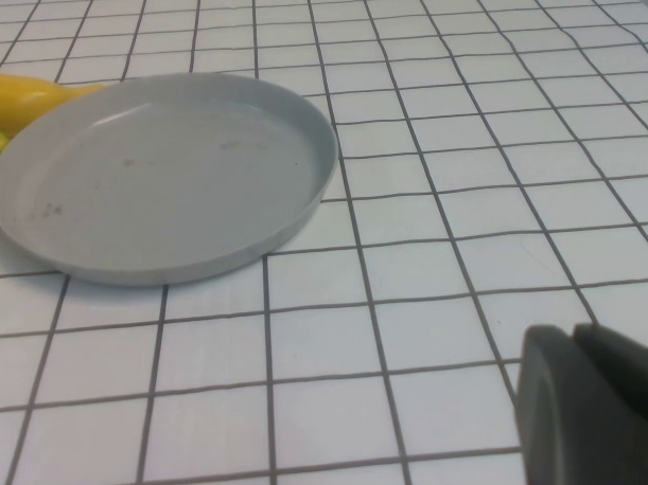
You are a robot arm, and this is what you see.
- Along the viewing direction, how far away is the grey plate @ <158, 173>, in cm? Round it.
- I'd estimate 38 cm.
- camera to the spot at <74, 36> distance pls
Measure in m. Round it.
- It's about 0.54 m away.
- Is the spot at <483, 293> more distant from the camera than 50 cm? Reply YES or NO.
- NO.
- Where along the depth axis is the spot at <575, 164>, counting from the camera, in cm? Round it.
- The depth is 39 cm.
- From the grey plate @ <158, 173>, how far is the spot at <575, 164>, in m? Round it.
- It comes to 0.25 m.
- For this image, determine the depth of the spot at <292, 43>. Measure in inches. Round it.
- 20 in, roughly.
